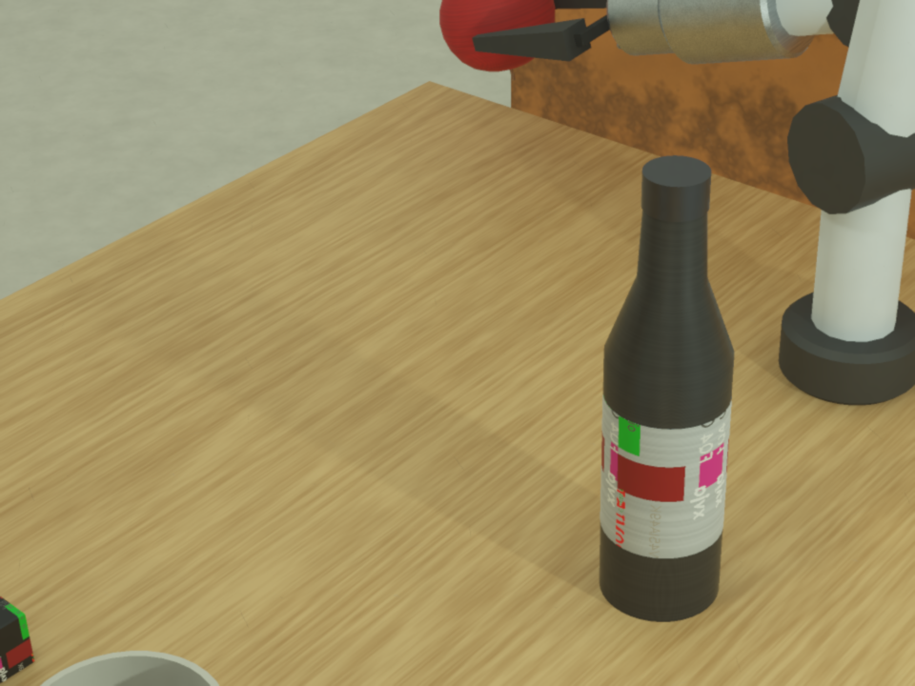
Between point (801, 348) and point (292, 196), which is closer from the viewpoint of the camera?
point (801, 348)

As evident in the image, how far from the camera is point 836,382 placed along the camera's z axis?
1.031 metres

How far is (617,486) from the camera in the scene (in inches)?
33.81

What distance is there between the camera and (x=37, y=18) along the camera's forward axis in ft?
12.135

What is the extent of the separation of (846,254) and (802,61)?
37.1cm

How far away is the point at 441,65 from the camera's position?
3.450 metres

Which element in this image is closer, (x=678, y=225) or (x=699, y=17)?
(x=678, y=225)

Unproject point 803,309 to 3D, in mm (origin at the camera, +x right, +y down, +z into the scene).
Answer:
(202, -20, 1064)

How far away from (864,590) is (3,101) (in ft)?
8.953

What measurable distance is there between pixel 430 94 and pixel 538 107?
0.491ft

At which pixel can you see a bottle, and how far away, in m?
[666, 411], 0.822 m

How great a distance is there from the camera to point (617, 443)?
0.846 metres

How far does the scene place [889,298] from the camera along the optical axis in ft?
3.359

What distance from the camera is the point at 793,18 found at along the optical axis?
43.94 inches

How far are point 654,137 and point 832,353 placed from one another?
0.474 metres

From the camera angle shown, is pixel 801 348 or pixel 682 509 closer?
pixel 682 509

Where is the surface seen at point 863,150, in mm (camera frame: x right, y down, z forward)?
(212, -101, 951)

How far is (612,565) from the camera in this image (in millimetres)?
887
